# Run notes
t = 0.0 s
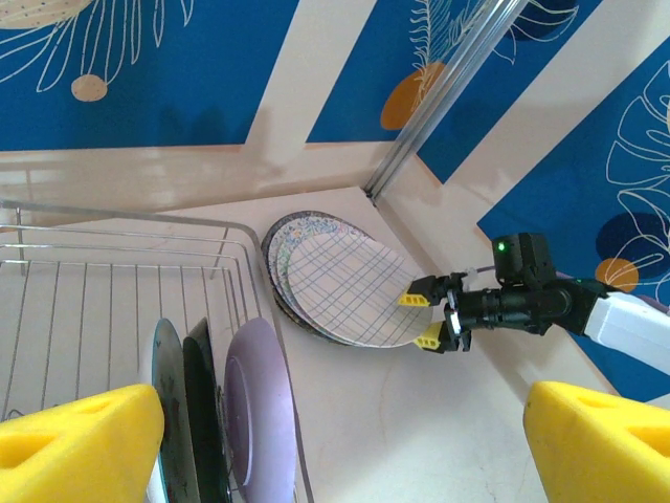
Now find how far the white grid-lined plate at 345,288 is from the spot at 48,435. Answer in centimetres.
63.2

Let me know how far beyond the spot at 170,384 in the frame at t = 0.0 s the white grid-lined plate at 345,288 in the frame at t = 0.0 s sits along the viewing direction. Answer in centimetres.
36.0

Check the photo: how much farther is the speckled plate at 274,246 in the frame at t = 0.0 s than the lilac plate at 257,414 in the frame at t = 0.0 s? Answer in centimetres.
33.1

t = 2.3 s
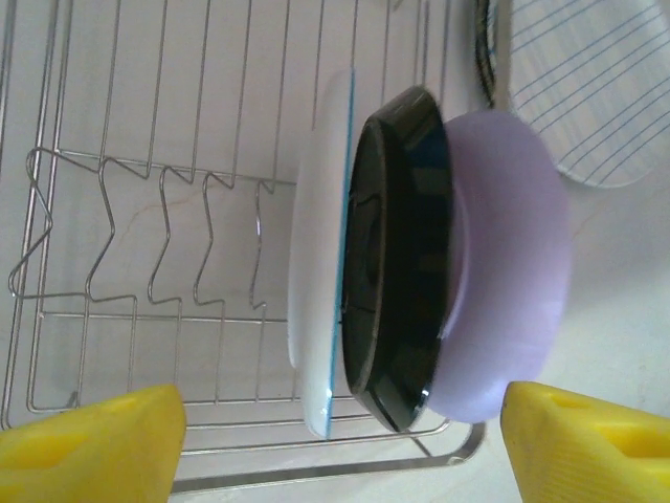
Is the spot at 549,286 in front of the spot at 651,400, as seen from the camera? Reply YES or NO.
YES.

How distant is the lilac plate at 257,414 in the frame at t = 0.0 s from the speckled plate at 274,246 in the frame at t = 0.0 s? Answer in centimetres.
36.3

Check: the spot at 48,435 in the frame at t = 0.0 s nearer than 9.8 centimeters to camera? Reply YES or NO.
YES.

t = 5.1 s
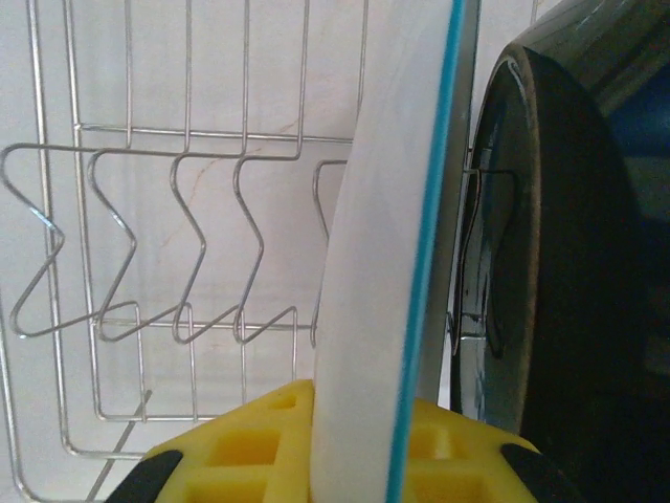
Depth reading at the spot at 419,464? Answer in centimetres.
6.0

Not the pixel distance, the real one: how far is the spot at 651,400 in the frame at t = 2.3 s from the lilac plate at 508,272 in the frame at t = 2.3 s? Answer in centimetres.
48.8

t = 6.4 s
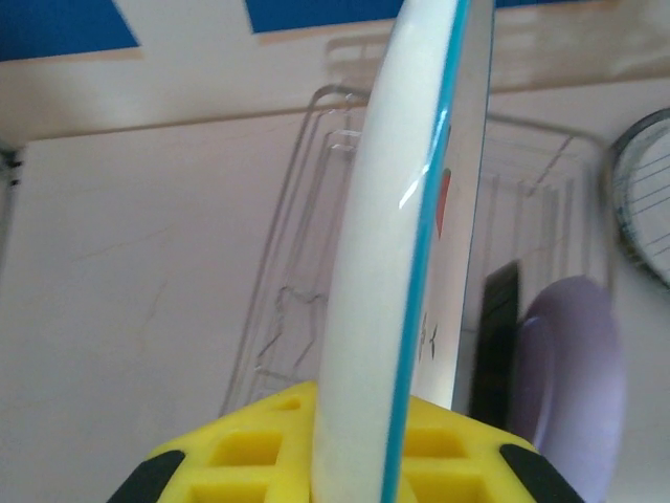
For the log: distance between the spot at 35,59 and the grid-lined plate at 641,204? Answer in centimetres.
70.1

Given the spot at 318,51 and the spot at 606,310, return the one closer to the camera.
spot at 606,310

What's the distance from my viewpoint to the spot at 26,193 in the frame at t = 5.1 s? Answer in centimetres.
24.1

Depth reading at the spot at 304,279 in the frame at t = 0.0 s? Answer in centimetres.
67.2

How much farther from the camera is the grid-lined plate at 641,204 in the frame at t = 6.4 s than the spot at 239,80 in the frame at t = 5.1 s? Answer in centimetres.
23.8

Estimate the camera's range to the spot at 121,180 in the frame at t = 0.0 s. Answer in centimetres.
58.5

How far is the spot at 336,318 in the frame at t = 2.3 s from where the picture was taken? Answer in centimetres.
14.9

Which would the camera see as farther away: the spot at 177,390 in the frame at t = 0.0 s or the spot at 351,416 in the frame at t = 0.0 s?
spot at 351,416 in the frame at t = 0.0 s

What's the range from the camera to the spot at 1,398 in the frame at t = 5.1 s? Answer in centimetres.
26.9

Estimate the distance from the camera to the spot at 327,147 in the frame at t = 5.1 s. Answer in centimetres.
24.1

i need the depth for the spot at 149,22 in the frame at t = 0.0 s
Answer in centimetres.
43.5

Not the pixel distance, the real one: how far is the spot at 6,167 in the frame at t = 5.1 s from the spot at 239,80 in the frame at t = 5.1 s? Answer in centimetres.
14.6

